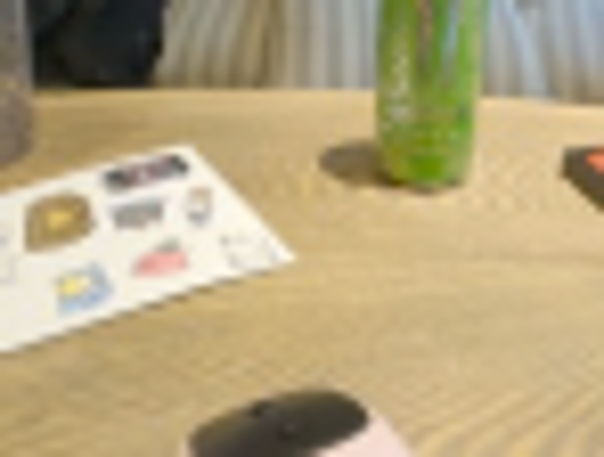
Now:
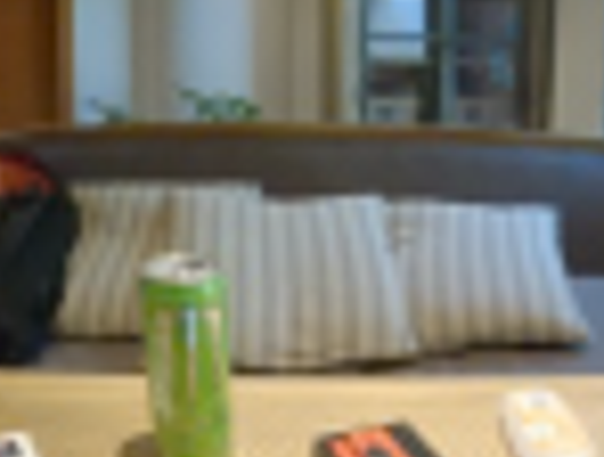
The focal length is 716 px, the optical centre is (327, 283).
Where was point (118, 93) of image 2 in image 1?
out of view
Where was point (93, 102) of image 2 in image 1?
out of view
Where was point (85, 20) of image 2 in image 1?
out of view
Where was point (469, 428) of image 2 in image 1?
out of view
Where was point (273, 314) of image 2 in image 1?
hidden
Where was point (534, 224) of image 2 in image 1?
out of view
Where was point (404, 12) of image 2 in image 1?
out of view
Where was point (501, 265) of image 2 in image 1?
out of view
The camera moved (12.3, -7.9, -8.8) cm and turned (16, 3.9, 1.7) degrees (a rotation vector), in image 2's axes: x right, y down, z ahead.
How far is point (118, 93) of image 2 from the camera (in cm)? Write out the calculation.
Match in image 1: out of view, so can't triangulate
Estimated depth ≈ 276.1 cm
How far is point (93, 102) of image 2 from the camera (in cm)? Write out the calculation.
Match in image 1: out of view, so can't triangulate
Estimated depth ≈ 273.8 cm
